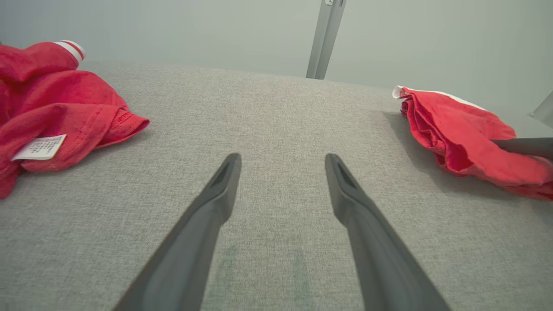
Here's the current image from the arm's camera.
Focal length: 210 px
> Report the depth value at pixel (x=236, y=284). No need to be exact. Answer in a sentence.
The camera is 129 millimetres from pixel (x=236, y=284).
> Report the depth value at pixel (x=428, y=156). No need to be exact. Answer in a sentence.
The camera is 238 millimetres from pixel (x=428, y=156).
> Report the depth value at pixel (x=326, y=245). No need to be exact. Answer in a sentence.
The camera is 152 millimetres from pixel (x=326, y=245).
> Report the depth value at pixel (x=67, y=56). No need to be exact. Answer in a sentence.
The camera is 206 millimetres from pixel (x=67, y=56).
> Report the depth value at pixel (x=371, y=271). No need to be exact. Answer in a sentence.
The camera is 63 millimetres from pixel (x=371, y=271).
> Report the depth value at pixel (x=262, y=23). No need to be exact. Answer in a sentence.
The camera is 570 millimetres from pixel (x=262, y=23).
